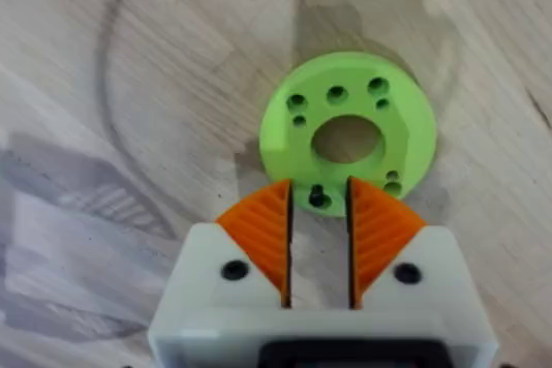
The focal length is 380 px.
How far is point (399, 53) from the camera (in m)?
0.185
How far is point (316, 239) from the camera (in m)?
0.245
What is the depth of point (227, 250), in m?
0.132
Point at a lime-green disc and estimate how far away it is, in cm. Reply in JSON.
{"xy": [345, 84], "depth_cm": 17.2}
